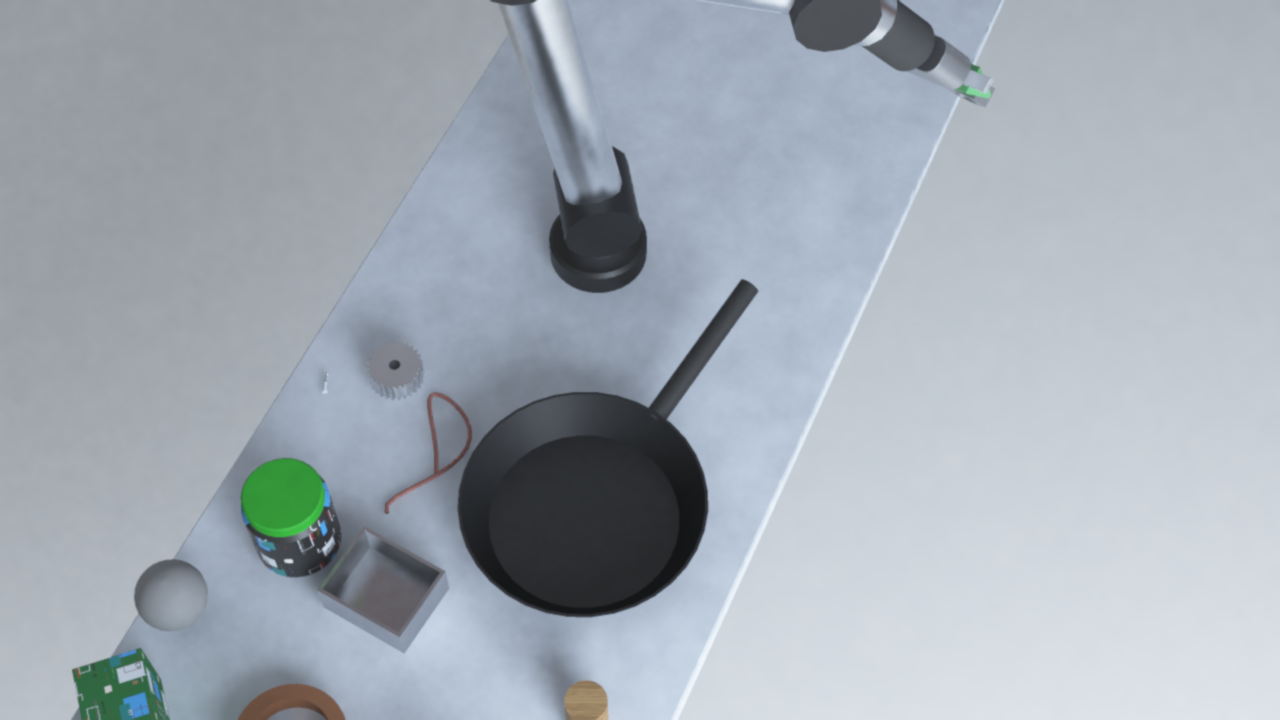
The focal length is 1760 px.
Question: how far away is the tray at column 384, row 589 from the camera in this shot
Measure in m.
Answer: About 1.68 metres.

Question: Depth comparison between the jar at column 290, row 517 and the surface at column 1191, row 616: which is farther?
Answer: Probably the surface at column 1191, row 616.

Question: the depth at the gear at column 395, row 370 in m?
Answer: Looks like 1.78 metres.

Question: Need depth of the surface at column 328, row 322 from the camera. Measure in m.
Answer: Depth: 1.84 metres.

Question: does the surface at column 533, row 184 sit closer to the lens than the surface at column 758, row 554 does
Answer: Yes.

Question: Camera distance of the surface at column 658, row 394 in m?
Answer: It's about 1.74 metres away.

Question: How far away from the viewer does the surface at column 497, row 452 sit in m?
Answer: About 1.73 metres from the camera.

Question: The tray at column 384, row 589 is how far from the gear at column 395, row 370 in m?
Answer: They're about 0.23 metres apart.

